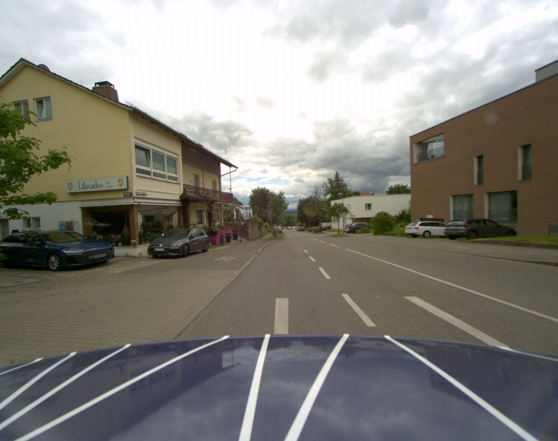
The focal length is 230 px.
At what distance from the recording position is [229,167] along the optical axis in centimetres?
2434

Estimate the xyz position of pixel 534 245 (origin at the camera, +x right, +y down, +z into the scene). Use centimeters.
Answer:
(1175, 117, 1138)

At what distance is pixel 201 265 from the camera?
9.50 meters

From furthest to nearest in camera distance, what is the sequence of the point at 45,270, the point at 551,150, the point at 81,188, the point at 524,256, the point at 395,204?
the point at 395,204 → the point at 551,150 → the point at 81,188 → the point at 524,256 → the point at 45,270

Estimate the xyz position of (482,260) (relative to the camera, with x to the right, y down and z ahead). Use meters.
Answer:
(8.43, 1.65, 10.15)

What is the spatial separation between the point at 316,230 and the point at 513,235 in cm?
3313

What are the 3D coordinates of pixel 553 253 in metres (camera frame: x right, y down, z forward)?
(11.40, 1.39, 10.31)

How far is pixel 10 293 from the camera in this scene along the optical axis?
18.3ft

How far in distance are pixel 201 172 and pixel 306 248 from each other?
39.8 feet

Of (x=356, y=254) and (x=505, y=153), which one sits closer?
(x=356, y=254)

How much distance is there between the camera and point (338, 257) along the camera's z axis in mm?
11039

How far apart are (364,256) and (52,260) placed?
12412 mm

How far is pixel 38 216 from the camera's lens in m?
11.6

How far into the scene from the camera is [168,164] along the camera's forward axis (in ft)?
47.0

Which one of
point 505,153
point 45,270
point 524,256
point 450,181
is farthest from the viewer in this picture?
point 450,181

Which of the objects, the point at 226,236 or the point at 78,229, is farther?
the point at 226,236

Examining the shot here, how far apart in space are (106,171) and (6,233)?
25.6ft

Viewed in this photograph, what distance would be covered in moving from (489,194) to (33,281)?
28.9m

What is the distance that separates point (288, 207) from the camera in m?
31.8

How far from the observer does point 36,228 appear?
11.8 meters

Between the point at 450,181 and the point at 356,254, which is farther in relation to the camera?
the point at 450,181

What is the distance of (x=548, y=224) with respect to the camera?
16631mm

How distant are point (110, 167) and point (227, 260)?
719cm
